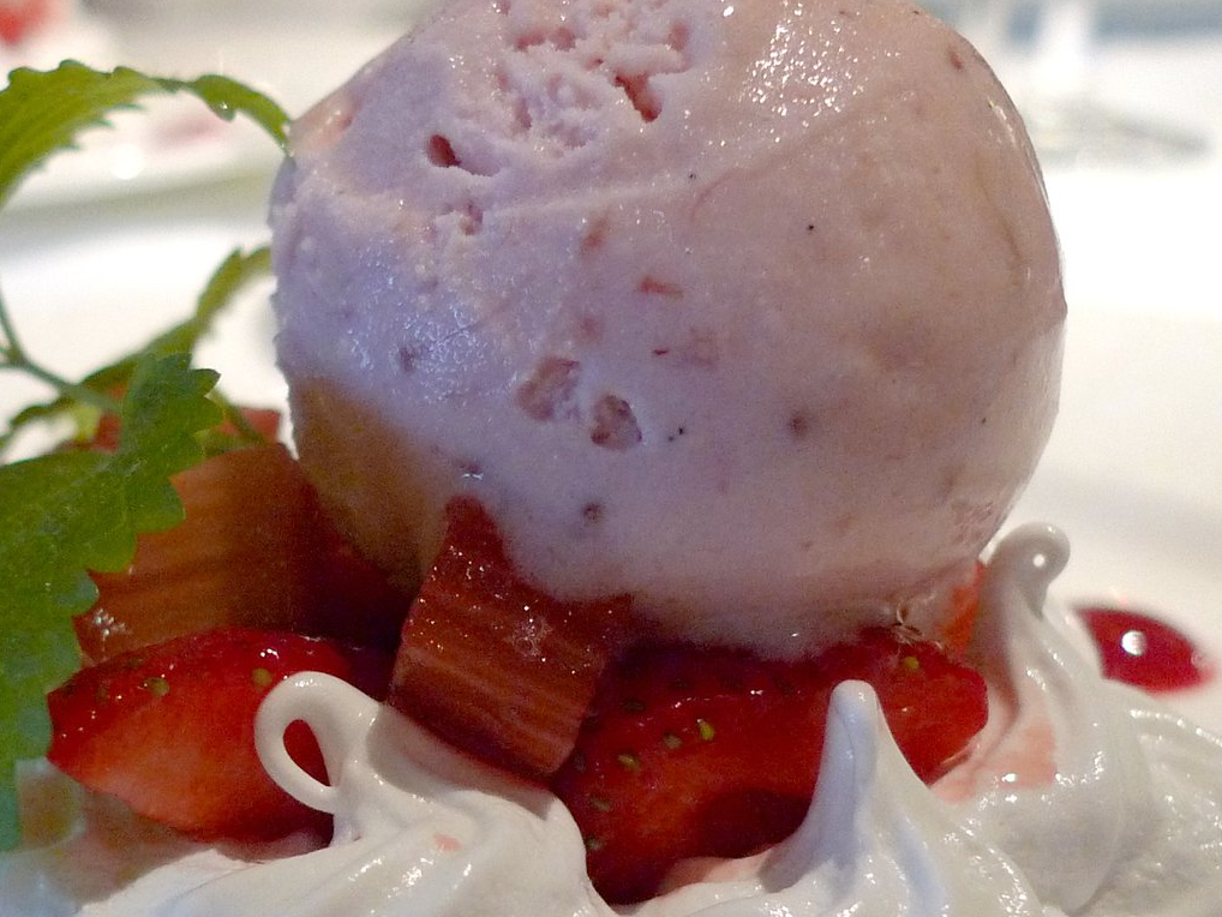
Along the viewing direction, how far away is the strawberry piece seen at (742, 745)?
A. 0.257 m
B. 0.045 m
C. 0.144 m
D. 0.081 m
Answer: C. 0.144 m
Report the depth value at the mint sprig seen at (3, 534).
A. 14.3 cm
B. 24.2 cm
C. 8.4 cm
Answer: A. 14.3 cm
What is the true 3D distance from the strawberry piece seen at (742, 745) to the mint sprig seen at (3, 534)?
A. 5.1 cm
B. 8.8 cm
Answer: A. 5.1 cm
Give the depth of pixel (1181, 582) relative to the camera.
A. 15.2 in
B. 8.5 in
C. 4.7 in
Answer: B. 8.5 in
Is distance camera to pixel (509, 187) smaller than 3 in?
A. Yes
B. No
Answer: B. No
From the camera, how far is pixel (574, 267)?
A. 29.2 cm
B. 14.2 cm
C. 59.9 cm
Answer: B. 14.2 cm
